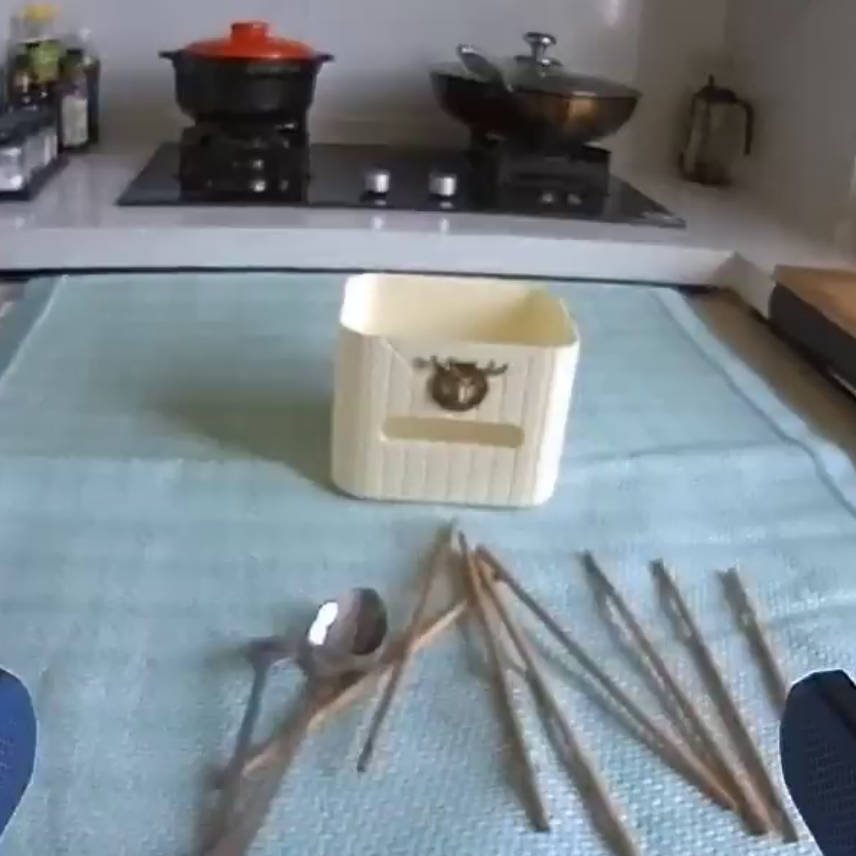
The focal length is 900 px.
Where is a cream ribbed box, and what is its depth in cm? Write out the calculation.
Pixel: (453, 375)
Opposite edges: (335, 382), (571, 398)
Apparent size = √((571 - 335)² + (398 - 382)²) = 237 px
Physical size ≈ 15.8 cm
Depth = focal length × physical size / apparent size = 900 × 15.8 / 237 = 60.0 cm
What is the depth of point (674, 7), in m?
1.470
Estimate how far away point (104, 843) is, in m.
0.356
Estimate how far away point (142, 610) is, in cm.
50.6
